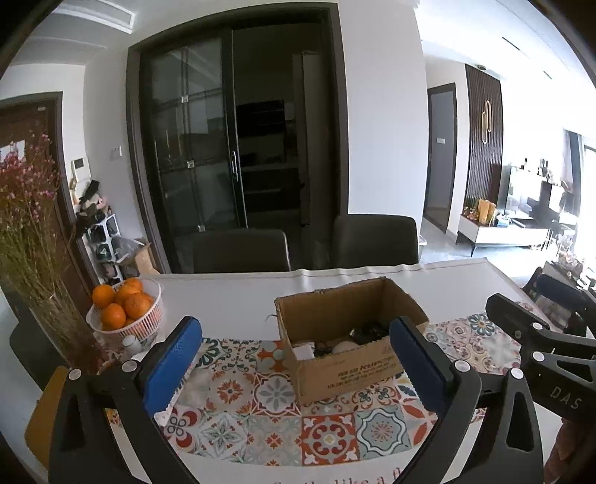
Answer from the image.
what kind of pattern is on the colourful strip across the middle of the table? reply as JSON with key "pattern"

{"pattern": "patchwork of ornate floral and geometric tiles"}

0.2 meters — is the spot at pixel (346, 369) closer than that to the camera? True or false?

false

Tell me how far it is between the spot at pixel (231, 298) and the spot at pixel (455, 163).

about 3.06 meters

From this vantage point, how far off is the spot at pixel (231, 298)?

about 0.65 meters

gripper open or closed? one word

Open

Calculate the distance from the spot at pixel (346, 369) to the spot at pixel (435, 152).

about 4.01 meters

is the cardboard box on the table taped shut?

No, its top is open.

